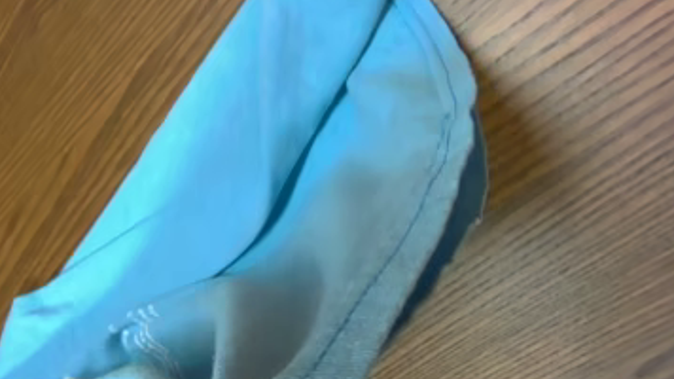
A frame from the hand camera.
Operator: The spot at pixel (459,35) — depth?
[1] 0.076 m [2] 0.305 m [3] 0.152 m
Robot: 2
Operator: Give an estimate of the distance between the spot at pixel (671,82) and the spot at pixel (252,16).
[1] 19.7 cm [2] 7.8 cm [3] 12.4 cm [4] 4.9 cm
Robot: 1
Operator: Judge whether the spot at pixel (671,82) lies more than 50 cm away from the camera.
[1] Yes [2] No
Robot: 2
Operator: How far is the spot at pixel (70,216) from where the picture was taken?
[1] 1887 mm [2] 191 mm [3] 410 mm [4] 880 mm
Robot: 3
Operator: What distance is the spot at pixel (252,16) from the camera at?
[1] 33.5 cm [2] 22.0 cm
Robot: 1
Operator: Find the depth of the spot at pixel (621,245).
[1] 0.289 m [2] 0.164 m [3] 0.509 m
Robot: 1
